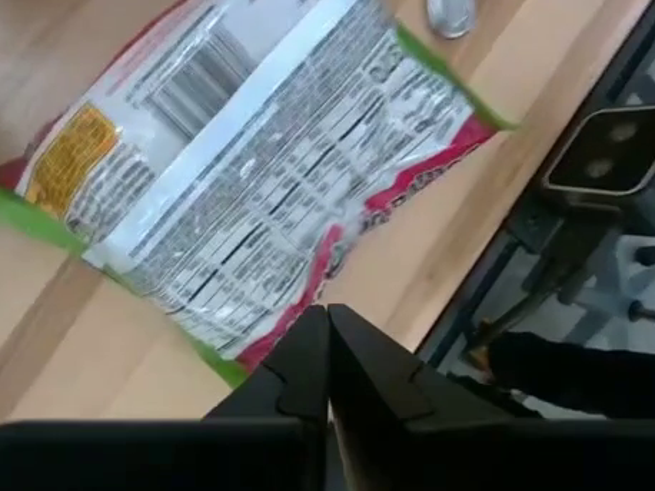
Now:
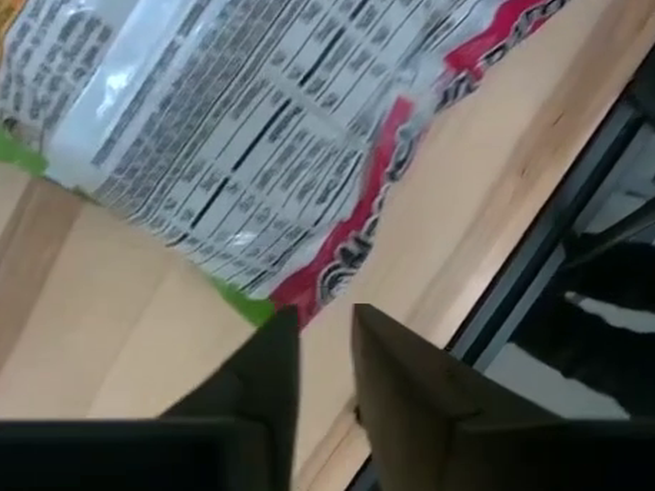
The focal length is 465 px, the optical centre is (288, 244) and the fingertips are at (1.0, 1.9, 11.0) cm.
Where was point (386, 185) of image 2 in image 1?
[324, 281]
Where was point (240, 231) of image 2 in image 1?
[222, 306]
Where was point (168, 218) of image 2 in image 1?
[173, 294]
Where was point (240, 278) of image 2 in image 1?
[218, 341]
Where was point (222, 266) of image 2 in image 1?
[206, 331]
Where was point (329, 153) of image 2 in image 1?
[286, 258]
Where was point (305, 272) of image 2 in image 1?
[265, 340]
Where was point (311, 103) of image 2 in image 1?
[275, 226]
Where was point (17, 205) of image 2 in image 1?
[54, 276]
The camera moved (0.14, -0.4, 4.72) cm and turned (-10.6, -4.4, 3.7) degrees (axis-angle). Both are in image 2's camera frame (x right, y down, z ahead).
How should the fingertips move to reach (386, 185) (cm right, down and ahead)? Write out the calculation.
Same point in image 1: (324, 281)
Lens distortion: small
Corrected for the turn = (324, 281) rotated by (10.6, 4.4, -3.7) degrees = (360, 191)
Parallax in x = 360 − 386 = -26 px
Pixels from centre = 360 − 288 = 72 px
Depth = (focal length × move right − pixels from centre × move ahead) / parallax = (465 × 0.14 − 72 × 4.72) / (-26) = (65.1 − 339.84) / (-26) = -274.74 / (-26) = 10.6 cm
Right of the camera = (x − centre x) × depth / focal length = (386 − 288) × 10.6 / 465 = 2.2 cm
Down from the camera = (y − centre y) × depth / focal length = (185 − 244) × 10.6 / 465 = -1.3 cm
Offset = (right, down, depth) − fingertips = (2.2, -1.3, 10.6) − (1.0, 1.9, 11.0) = (1.2, -3.2, -0.4) cm
Would closing now pinch that exact spot? no
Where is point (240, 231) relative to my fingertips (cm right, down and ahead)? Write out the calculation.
Same point in image 1: (222, 306)
Lens distortion: small
Corrected for the turn = (222, 306) rotated by (10.6, 4.4, -3.7) degrees = (260, 222)
Parallax in x = 260 − 240 = 20 px
Pixels from centre = 260 − 288 = -28 px
Depth = (focal length × move right − pixels from centre × move ahead) / parallax = (465 × 0.14 − (-28) × 4.72) / 20 = (65.1 − (-132.16)) / 20 = 197.26 / 20 = 9.9 cm
Right of the camera = (x − centre x) × depth / focal length = (240 − 288) × 9.9 / 465 = -1.0 cm
Down from the camera = (y − centre y) × depth / focal length = (231 − 244) × 9.9 / 465 = -0.3 cm
Offset = (right, down, depth) − fingertips = (-1.0, -0.3, 9.9) − (1.0, 1.9, 11.0) = (-2.0, -2.2, -1.1) cm
Would closing now pinch that exact spot? no
